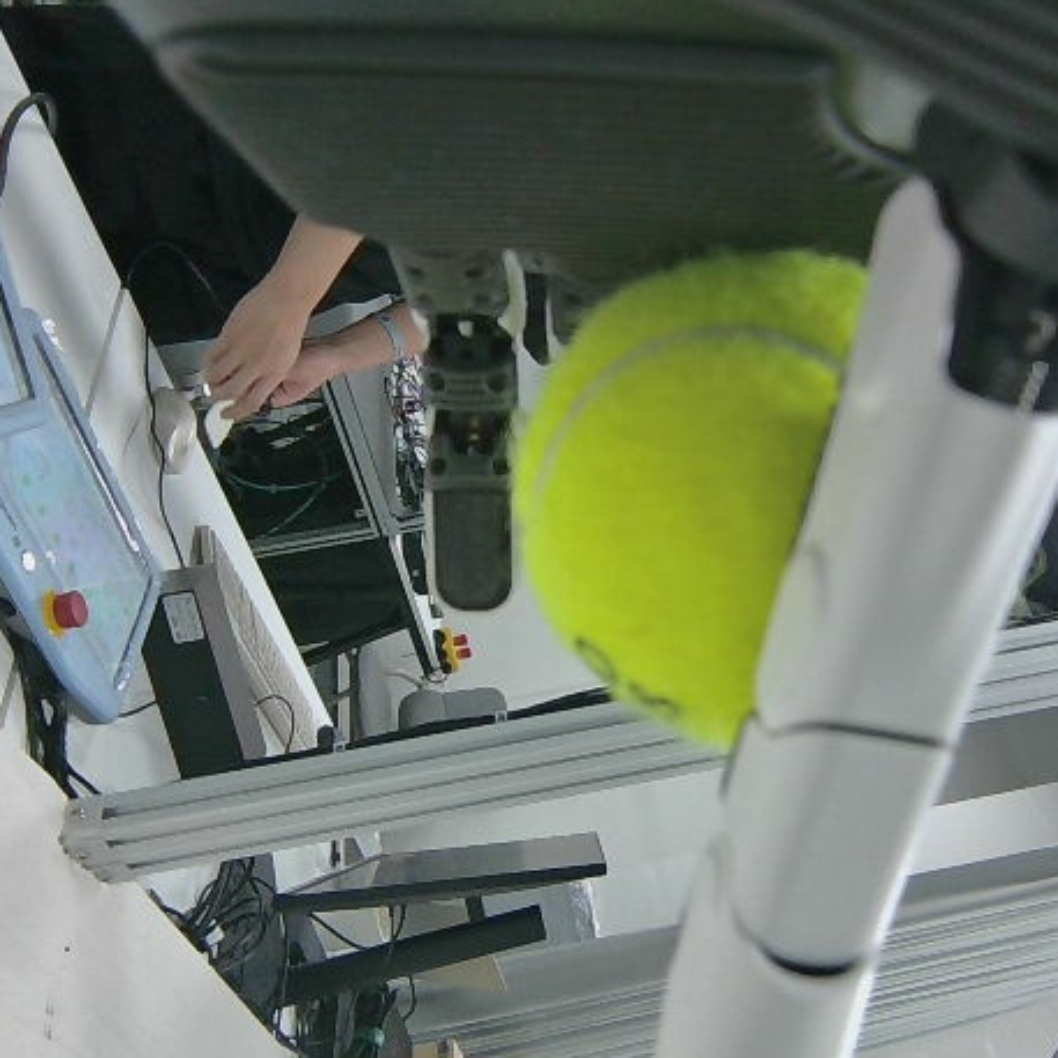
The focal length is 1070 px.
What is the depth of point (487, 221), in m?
0.10
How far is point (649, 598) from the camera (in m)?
0.12
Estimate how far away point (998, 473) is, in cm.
8.9
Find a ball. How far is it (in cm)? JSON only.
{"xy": [674, 434], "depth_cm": 11.0}
